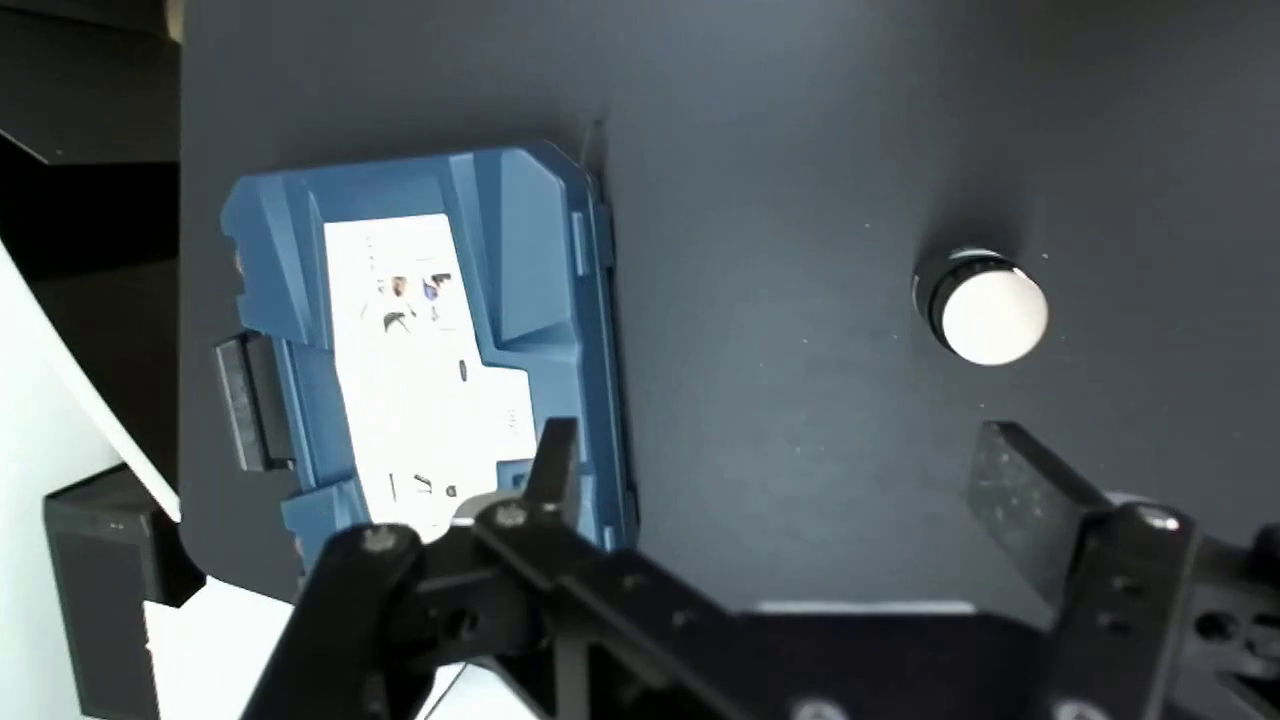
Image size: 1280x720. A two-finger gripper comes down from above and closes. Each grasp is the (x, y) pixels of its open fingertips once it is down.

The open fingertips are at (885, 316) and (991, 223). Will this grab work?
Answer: No

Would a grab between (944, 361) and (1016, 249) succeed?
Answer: Yes

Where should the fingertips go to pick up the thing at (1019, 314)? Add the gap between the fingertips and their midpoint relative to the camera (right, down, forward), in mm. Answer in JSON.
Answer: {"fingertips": [[930, 355], [1032, 258]], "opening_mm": 79, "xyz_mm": [202, -34, 442]}

